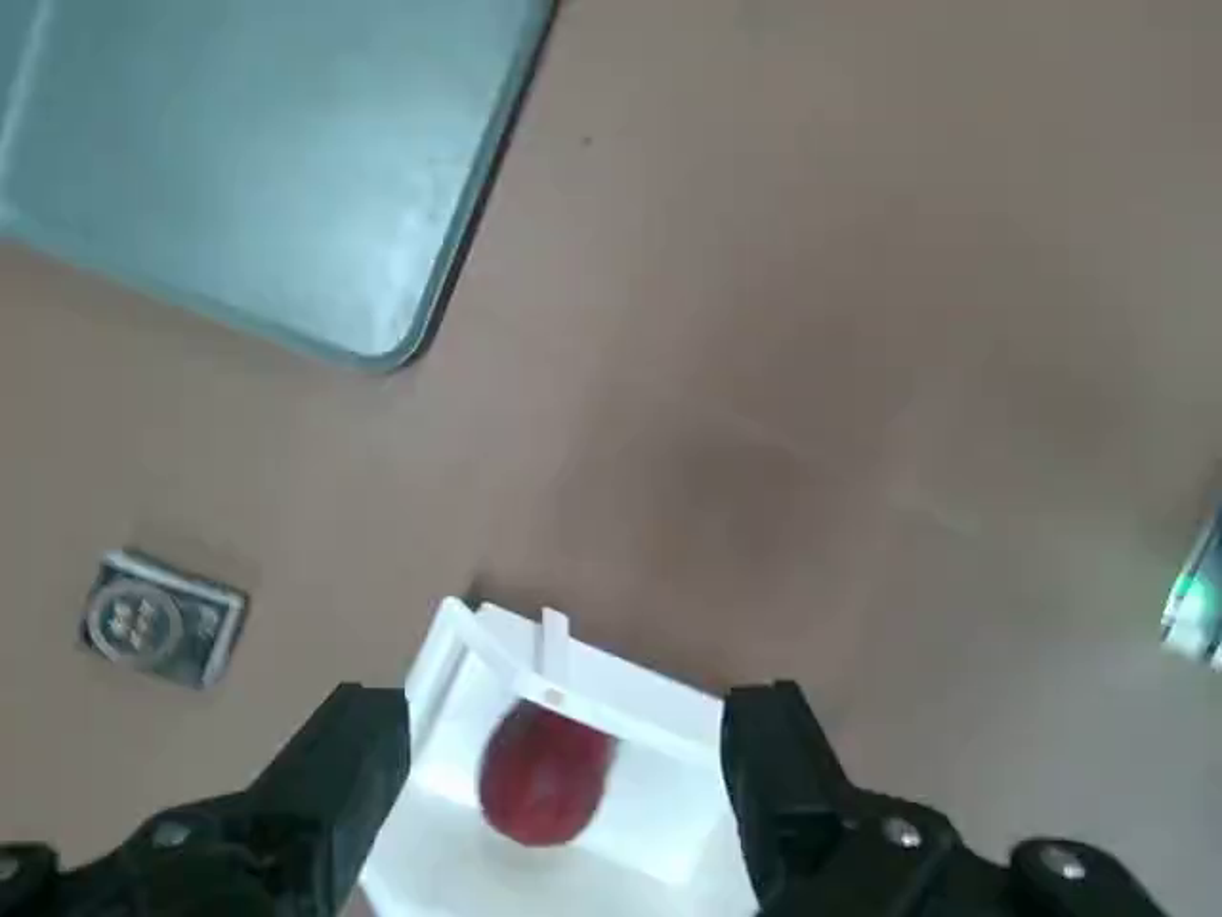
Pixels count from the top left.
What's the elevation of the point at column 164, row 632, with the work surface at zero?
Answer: About 2.4 centimeters
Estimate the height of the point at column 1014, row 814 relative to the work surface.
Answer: About 0.0 centimeters
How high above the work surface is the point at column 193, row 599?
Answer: About 2.2 centimeters
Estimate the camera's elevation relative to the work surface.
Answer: About 43.7 centimeters
